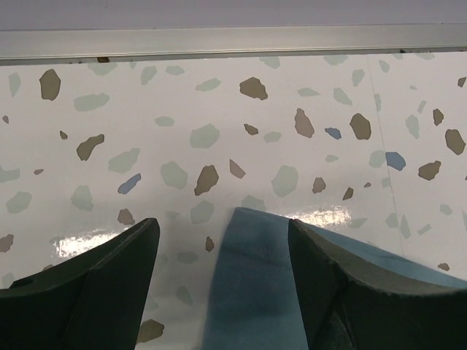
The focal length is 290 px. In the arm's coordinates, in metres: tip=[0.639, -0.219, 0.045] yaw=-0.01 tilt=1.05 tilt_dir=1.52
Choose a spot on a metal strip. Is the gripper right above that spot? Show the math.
Metal strip: at (46, 47)
Spot straight below the gripper: (220, 225)
Offset right in the picture ≈ -0.118 m
Offset up in the picture ≈ 0.117 m
Picture right, in the arm's axes = (cos(yaw), sin(yaw)) = (cos(-0.01), sin(-0.01)) = (1.000, -0.010)
Picture up, in the arm's axes = (-sin(yaw), cos(yaw)) = (0.010, 1.000)
Move = offset right × picture right + offset up × picture up = -0.118 × (1.000, -0.010) + 0.117 × (0.010, 1.000) = (-0.117, 0.118) m
Target = tip + move = (0.639, -0.219) + (-0.117, 0.118) = (0.522, -0.101) m
Distance to move = √((-0.117)² + 0.118²) = 0.166 m
Lined up (within 0.02 m)? 0.166 ≥ 0.02, so no
